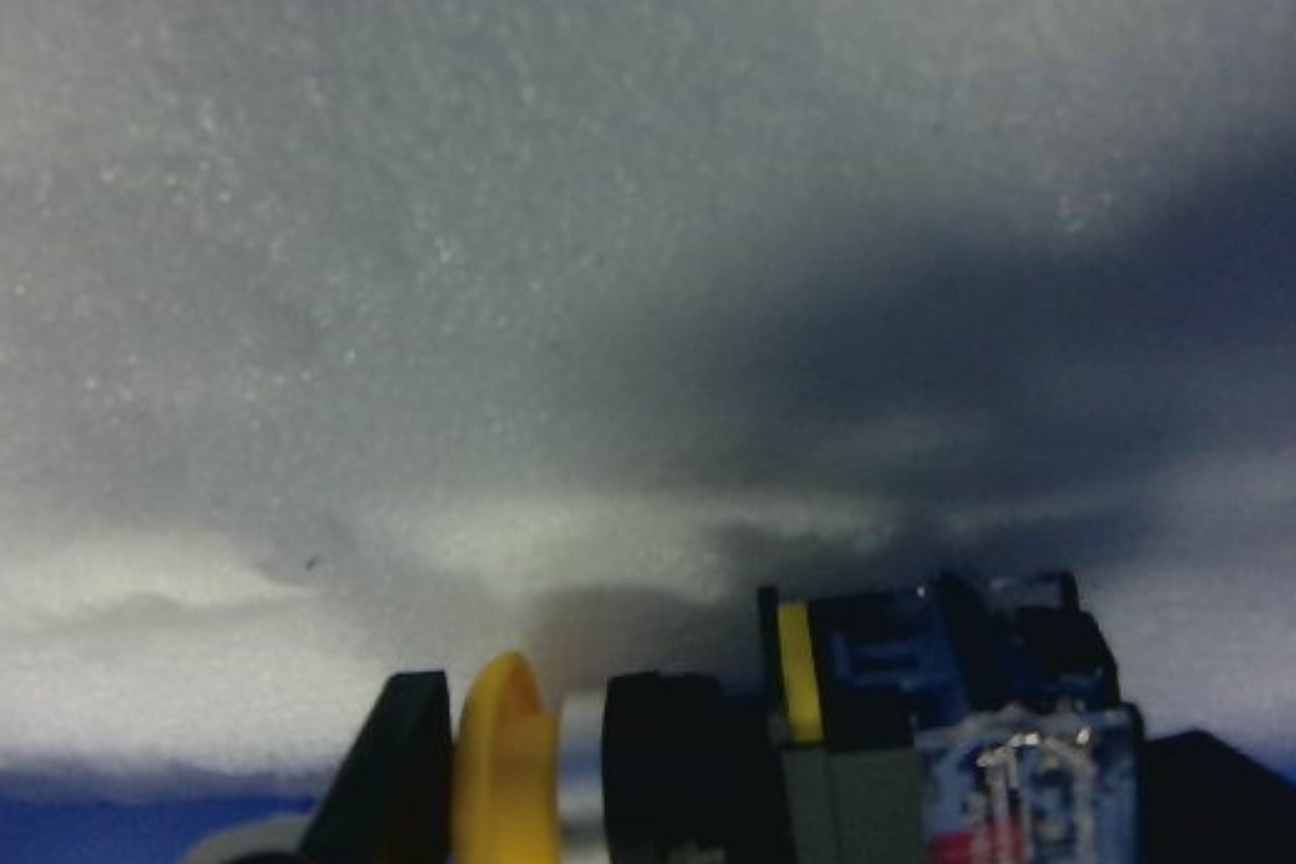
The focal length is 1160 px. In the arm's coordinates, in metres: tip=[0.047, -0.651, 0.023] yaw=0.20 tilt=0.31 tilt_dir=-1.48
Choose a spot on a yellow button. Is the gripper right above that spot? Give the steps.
Yellow button: pixel (832, 775)
Spot straight below the gripper: (791, 696)
Offset right in the image ~ 0.003 m
Offset up in the image ~ 0.016 m (as if seen from straight overhead; perspective puts the point's pixel below the landing spot)
Image right, in the arm's axes = (cos(yaw), sin(yaw)) = (cos(0.20), sin(0.20)) = (0.980, 0.199)
Image up, in the arm's axes = (-sin(yaw), cos(yaw)) = (-0.199, 0.980)
Move = offset right * image right + offset up * image up = 0.003 * (0.980, 0.199) + 0.016 * (-0.199, 0.980) = (0.000, 0.016) m
Goal = tip + move = (0.047, -0.651) + (0.000, 0.016) = (0.047, -0.635) m
Distance to move = sqrt(0.000**2 + 0.016**2) = 0.016 m
Lined up (within 0.02 m)? 0.016 < 0.02, so yes
